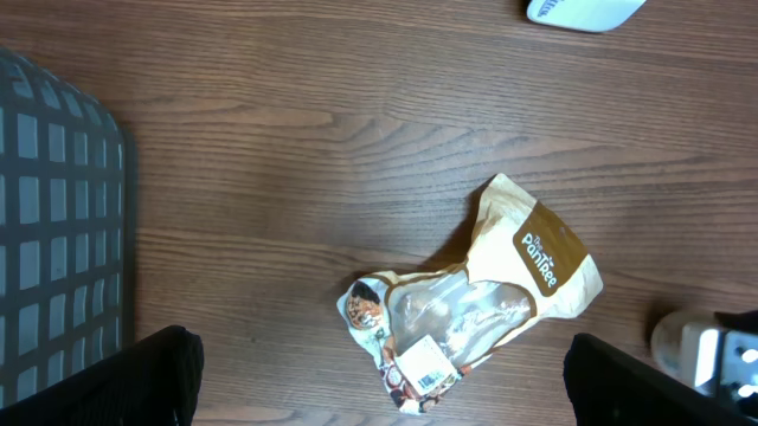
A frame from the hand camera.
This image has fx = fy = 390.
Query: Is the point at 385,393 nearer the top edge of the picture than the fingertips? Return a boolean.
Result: false
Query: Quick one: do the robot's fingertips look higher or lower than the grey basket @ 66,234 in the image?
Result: lower
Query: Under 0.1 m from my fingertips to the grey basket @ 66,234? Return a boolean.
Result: false
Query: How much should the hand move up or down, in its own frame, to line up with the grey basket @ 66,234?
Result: down by 0.045 m
